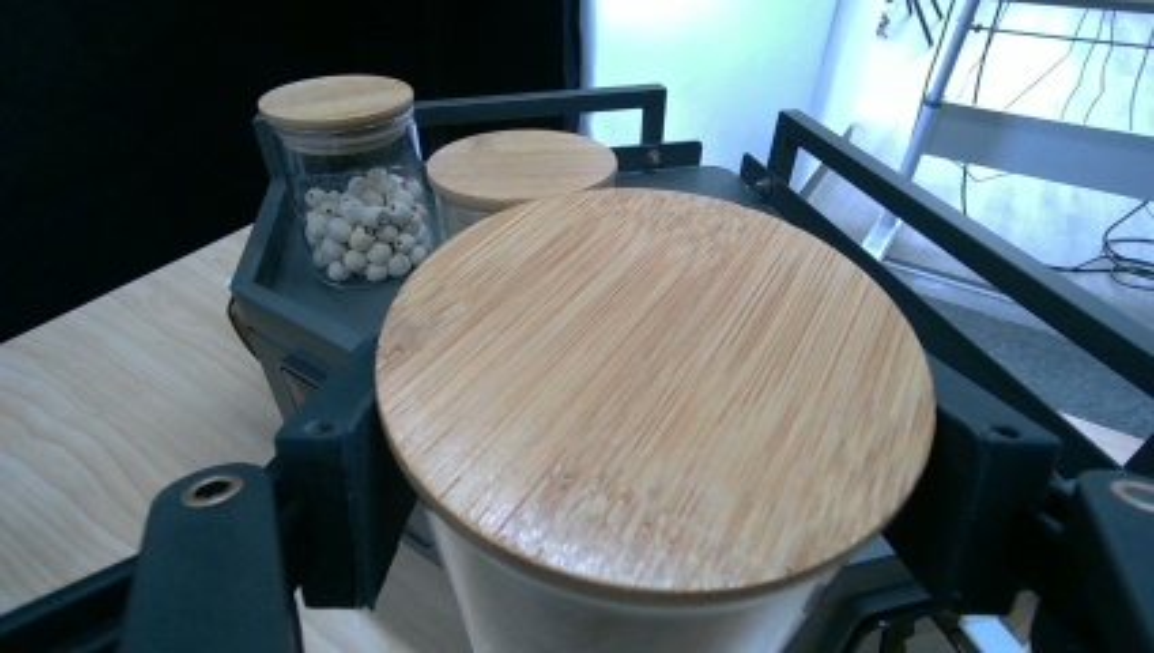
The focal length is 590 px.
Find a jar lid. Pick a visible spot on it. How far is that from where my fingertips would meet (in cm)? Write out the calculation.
Where the fingertips would meet: at (622, 360), depth ≈ 11.2 cm
Jar lid: at (333, 102), depth ≈ 25.9 cm
Forward = object depth - fingertip depth = 25.9 - 11.2 = 14.7 cm
Right of the fingertips ≈ -11.5 cm
Down from the fingertips ≈ -10.5 cm
Straight-line distance = √(forward² + right² + down²) = √(14.7² + (-11.5)² + (-10.5)²) = 21.4 cm
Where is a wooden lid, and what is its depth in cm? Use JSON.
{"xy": [502, 170], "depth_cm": 20.2}
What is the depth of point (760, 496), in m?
0.05
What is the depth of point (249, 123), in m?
1.25
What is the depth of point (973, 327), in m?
1.48
